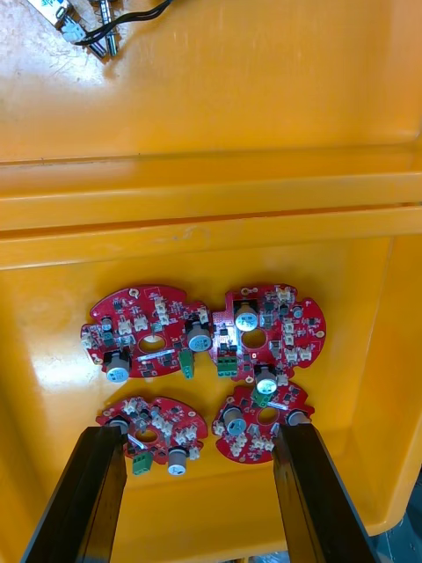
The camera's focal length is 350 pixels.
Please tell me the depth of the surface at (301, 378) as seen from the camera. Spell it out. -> twelve inches
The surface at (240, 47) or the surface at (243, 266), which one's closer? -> the surface at (240, 47)
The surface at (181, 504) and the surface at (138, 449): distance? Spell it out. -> three inches
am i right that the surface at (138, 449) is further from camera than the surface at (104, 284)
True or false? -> true
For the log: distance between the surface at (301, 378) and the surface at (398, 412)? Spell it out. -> three inches
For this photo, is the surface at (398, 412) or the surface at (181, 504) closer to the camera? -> the surface at (398, 412)
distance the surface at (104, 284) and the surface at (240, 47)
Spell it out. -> six inches
